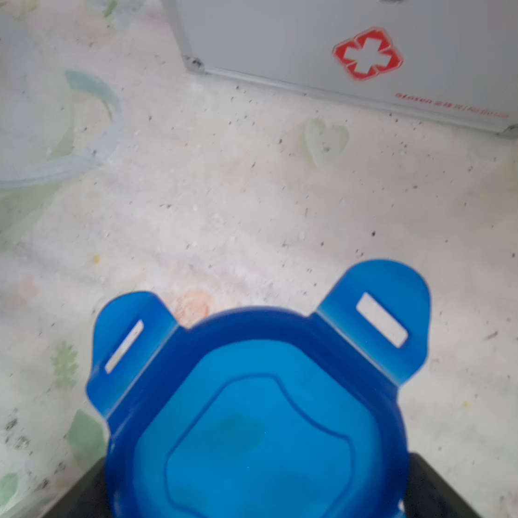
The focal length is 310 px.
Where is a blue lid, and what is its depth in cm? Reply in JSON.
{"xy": [257, 453], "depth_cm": 8.6}
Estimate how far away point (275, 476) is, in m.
0.087
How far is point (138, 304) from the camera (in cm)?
8.9
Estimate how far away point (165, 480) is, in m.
0.085
